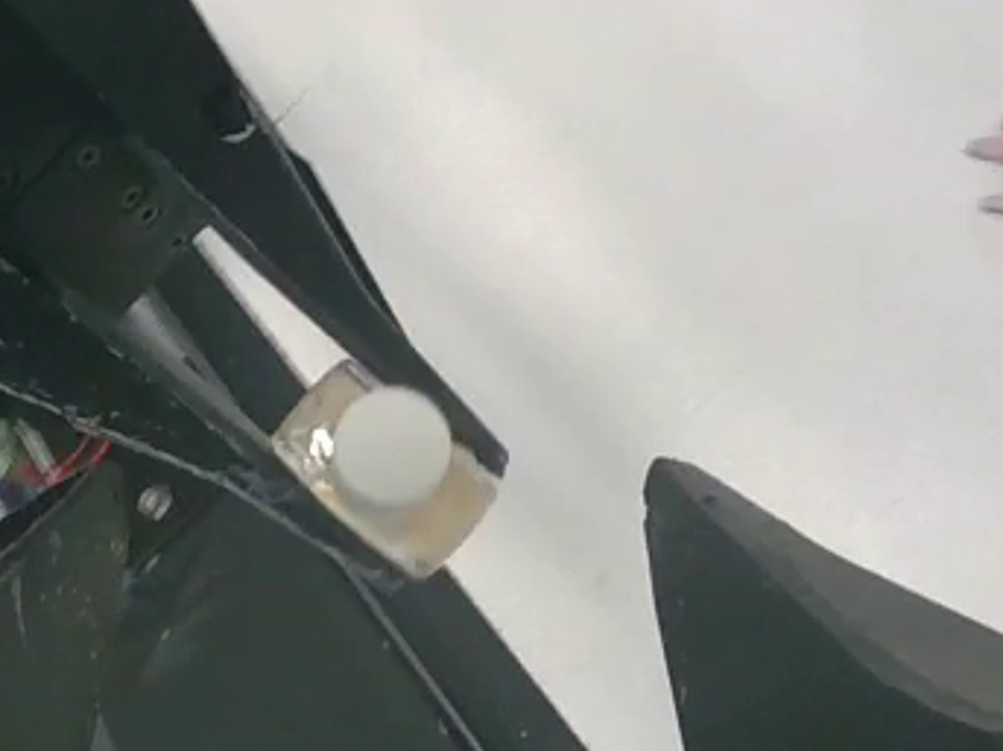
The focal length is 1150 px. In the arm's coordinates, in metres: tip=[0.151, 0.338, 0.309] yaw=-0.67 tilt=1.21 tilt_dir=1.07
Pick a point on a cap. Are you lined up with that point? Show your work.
Cap: at (399, 445)
Going straight down, the gripper lands at: (724, 613)
Offset right in the image ≈ -0.009 m
Offset up in the image ≈ 0.011 m
Image right, in the arm's axes = (cos(yaw), sin(yaw)) = (cos(-0.67), sin(-0.67)) = (0.784, -0.621)
Image up, in the arm's axes = (-sin(yaw), cos(yaw)) = (0.621, 0.784)
Move = offset right × image right + offset up × image up = -0.009 × (0.784, -0.621) + 0.011 × (0.621, 0.784) = (0.000, 0.014) m
Goal = tip + move = (0.151, 0.338) + (0.000, 0.014) = (0.151, 0.352) m
Length of the move = √(0.000² + 0.014²) = 0.014 m
Lined up (within 0.02 m)? 0.014 < 0.02, so yes
